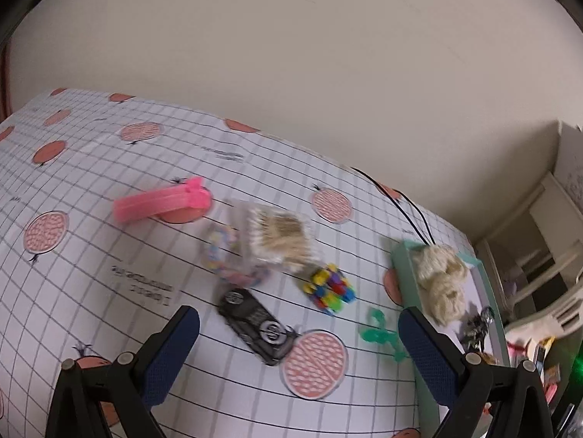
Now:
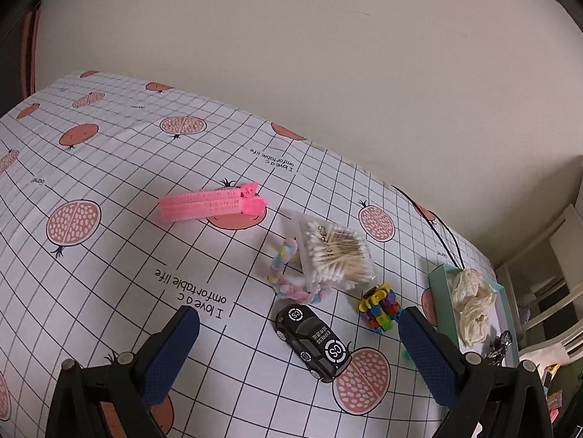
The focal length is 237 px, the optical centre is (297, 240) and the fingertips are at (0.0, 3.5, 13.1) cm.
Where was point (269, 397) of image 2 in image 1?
[217, 380]
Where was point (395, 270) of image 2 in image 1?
[351, 250]
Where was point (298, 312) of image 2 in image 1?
[236, 295]
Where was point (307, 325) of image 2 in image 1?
[243, 307]
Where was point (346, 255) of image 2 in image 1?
[287, 238]
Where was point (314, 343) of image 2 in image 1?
[250, 325]
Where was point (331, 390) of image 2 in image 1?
[278, 373]
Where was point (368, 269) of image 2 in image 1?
[311, 250]
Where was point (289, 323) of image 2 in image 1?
[227, 306]
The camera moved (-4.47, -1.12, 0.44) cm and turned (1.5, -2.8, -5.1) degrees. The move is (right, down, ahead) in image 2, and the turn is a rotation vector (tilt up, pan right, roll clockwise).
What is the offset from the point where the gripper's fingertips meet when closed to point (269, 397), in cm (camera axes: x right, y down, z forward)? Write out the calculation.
In image 1: (217, 380)
Lens distortion: too large to triangulate
Depth ≈ 15.0 cm
Right of the camera ≈ -2.1 cm
Down from the camera ≈ 11.9 cm
From the fingertips = (right, down, depth) - fingertips = (-2.1, 11.9, 15.0) - (0.0, 3.5, 13.1) = (-2.1, 8.4, 1.9) cm
Between the fingers? no
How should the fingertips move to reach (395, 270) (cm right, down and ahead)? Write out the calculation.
In image 1: (351, 250)
Lens distortion: too large to triangulate
Depth ≈ 28.0 cm
Right of the camera ≈ 12.5 cm
Down from the camera ≈ 3.8 cm
From the fingertips = (right, down, depth) - fingertips = (12.5, 3.8, 28.0) - (0.0, 3.5, 13.1) = (12.5, 0.3, 14.9) cm
Between the fingers? no
